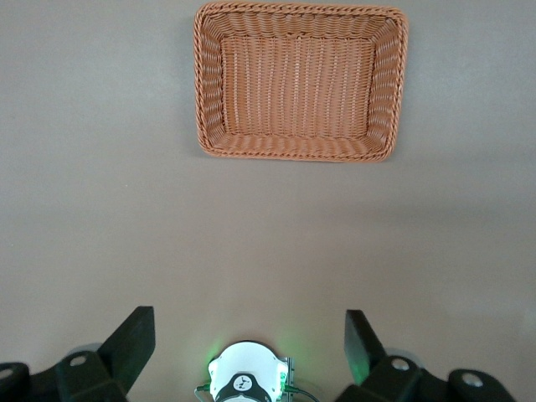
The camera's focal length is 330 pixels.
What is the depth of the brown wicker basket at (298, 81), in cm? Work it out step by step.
Actual span ≈ 34.4 cm
Edges: (195, 78), (402, 85)
Apparent span = sqrt((402 - 195)^2 + (85 - 78)^2) = 207 px
Depth = focal length * actual span / apparent span = 330 * 34.4 / 207 = 54.8 cm
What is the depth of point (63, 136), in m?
0.634
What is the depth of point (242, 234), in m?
0.681
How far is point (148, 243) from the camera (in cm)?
69.3
